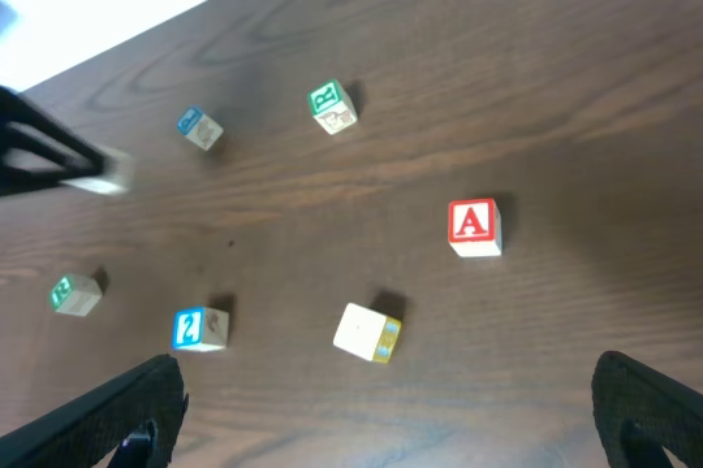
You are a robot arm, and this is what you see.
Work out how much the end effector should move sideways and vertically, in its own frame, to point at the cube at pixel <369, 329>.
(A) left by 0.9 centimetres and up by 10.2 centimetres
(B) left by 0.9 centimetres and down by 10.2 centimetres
B
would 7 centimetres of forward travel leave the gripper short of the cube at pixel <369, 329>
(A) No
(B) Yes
B
